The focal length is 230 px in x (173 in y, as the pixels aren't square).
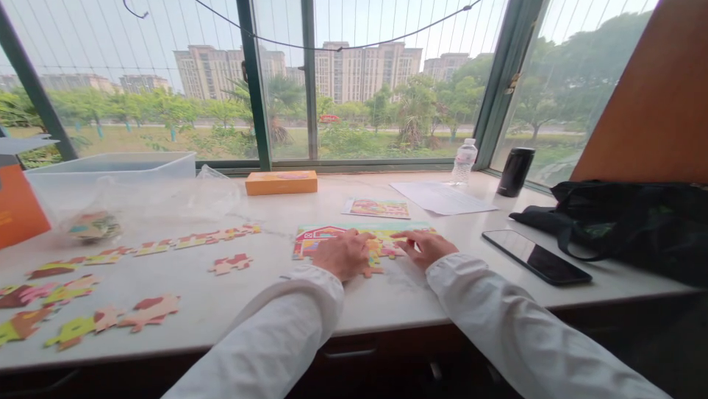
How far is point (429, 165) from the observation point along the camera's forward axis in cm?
107.6

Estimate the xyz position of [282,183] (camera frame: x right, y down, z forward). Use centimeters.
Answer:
(-23.1, -6.9, 73.1)

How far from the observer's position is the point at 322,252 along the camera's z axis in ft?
1.302

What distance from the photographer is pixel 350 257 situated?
1.276 feet

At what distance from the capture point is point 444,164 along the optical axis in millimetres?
1105

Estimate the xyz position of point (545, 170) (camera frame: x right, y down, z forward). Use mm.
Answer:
(696, -143, 876)

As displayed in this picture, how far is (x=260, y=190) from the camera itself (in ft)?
2.361

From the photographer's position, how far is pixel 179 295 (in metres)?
0.358

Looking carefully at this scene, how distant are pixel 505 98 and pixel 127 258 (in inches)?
53.17

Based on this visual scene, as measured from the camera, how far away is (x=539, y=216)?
23.15 inches

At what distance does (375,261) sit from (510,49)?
1100mm

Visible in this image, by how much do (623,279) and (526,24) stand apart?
1043mm

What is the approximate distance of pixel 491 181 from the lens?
117.9 cm

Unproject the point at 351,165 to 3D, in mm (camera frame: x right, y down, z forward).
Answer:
(-13, -201, 1016)

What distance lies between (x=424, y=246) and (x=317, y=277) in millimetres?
193

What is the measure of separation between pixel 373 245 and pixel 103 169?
93.7 centimetres

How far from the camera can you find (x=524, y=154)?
731 mm

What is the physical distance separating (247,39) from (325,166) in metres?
0.621
